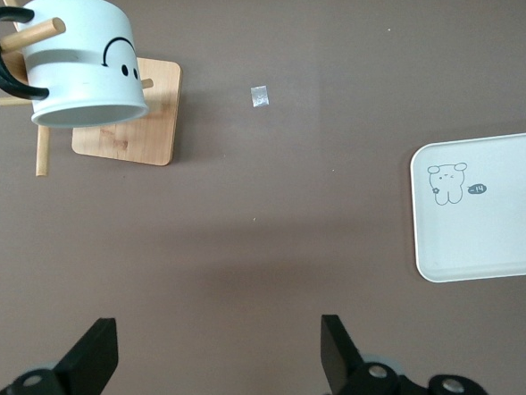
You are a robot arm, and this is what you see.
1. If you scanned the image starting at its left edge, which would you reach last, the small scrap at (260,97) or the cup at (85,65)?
the small scrap
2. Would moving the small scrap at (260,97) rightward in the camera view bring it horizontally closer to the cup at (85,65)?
no
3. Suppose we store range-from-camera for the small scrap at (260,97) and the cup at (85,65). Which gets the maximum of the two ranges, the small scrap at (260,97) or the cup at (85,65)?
the small scrap
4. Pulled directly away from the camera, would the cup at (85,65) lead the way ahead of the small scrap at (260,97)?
no
